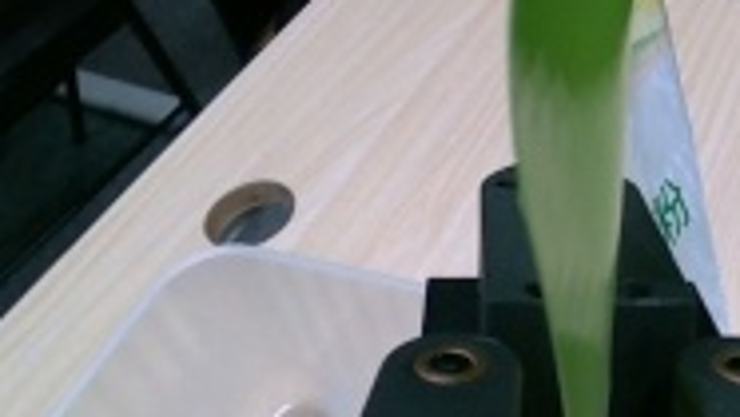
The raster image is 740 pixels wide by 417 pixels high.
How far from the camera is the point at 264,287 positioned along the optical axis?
325 mm

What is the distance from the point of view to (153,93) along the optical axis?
1.801 metres

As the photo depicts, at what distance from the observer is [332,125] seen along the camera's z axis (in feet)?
1.659

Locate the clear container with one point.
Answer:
(188, 395)

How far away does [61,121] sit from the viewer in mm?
1826

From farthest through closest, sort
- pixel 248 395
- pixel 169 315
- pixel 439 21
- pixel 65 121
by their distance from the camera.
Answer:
pixel 65 121
pixel 439 21
pixel 248 395
pixel 169 315

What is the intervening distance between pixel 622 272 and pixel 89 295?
1.332 feet

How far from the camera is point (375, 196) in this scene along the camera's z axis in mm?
453

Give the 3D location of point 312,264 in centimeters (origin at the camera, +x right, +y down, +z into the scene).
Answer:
(-1.9, 2.0, 30.8)

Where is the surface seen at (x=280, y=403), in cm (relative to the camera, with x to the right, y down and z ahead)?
(-3.6, 8.1, 36.5)

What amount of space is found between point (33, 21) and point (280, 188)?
2.660ft

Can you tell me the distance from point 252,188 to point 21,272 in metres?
1.168

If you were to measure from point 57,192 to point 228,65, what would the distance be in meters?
0.409

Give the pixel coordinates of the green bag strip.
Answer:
(578,133)

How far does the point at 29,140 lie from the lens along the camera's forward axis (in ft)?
5.927

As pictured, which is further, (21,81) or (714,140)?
(21,81)

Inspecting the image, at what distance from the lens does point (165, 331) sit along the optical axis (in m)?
0.319

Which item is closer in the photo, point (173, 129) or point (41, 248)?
point (41, 248)

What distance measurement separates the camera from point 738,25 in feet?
1.576
